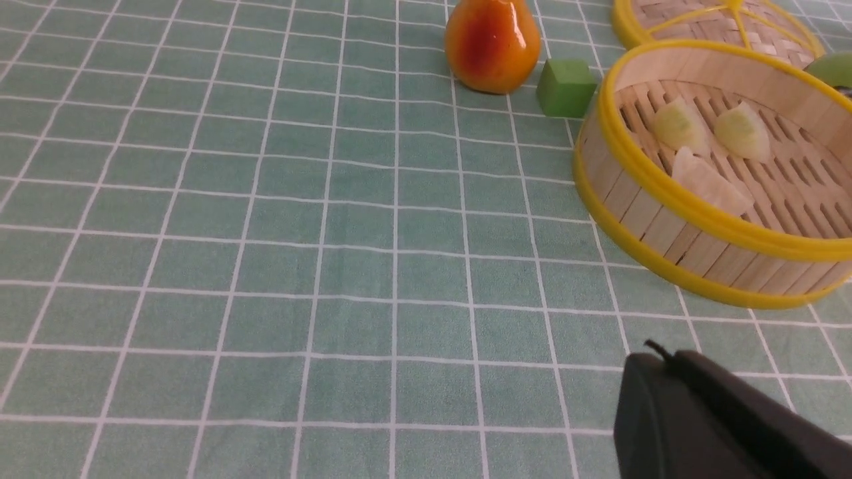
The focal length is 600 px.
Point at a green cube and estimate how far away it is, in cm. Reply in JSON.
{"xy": [566, 87], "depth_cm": 48.8}
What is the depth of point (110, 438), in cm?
29.7
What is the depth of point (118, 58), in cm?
48.3
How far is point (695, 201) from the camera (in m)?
0.368
